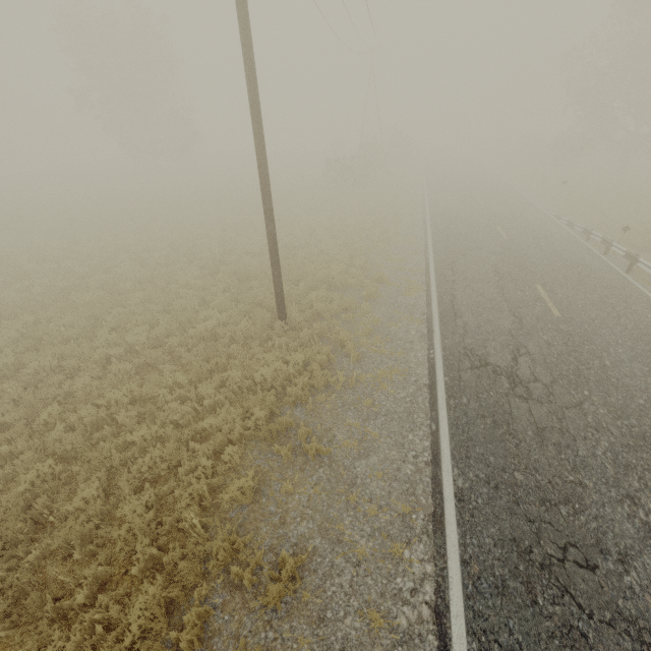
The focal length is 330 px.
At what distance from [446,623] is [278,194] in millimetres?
26908

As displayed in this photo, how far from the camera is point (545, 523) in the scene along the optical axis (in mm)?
5109

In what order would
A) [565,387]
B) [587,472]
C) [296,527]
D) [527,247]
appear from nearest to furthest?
1. [296,527]
2. [587,472]
3. [565,387]
4. [527,247]

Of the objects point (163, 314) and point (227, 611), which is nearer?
point (227, 611)

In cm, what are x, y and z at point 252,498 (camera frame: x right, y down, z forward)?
(-130, 310, 582)

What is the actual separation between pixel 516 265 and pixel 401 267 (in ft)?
15.1

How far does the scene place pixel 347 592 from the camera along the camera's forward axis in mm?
4629

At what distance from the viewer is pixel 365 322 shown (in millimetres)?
10531

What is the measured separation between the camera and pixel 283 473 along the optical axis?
20.3 ft

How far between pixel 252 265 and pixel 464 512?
1222 cm

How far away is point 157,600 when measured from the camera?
171 inches

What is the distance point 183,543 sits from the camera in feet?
17.6

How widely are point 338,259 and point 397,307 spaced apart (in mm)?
4564

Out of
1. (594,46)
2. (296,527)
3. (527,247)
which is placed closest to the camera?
(296,527)

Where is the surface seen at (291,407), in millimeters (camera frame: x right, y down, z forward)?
(-796, 1913, 7605)

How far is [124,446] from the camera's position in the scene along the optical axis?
696 centimetres

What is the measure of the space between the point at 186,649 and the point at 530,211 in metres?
24.8

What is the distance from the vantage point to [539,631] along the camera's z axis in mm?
4074

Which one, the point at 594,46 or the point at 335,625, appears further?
the point at 594,46

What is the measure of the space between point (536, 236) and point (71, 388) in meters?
19.8

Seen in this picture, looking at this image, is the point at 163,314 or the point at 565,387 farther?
the point at 163,314

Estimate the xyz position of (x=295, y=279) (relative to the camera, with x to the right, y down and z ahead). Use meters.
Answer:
(-1.23, -1.90, 13.38)
